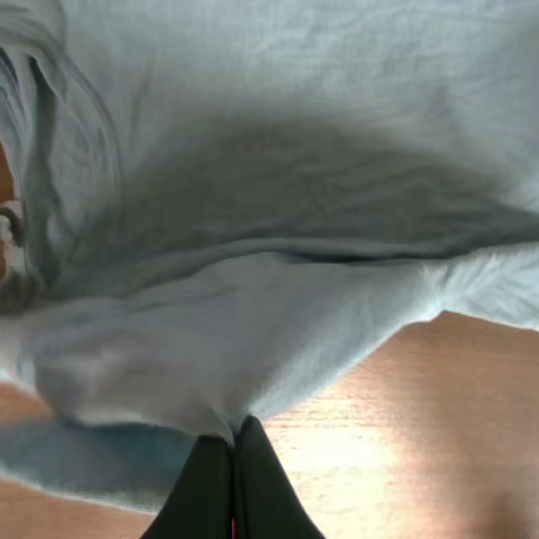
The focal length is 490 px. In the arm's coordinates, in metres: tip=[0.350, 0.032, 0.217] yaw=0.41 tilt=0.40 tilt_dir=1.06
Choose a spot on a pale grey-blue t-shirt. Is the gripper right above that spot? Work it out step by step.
Pale grey-blue t-shirt: at (357, 178)
Going straight down, the gripper lands at: (121, 250)
Offset right in the picture ~ 0.169 m
Offset up in the picture ~ 0.043 m
Picture right, in the arm's axes = (cos(yaw), sin(yaw)) = (cos(0.41), sin(0.41)) = (0.917, 0.399)
Picture up, in the arm's axes = (-sin(yaw), cos(yaw)) = (-0.399, 0.917)
Move = offset right * picture right + offset up * picture up = 0.169 * (0.917, 0.399) + 0.043 * (-0.399, 0.917) = (0.138, 0.107) m
Goal = tip + move = (0.350, 0.032) + (0.138, 0.107) = (0.488, 0.139) m
Length of the move = sqrt(0.138**2 + 0.107**2) = 0.175 m
Lined up (within 0.02 m)? 0.175 >= 0.02, so no
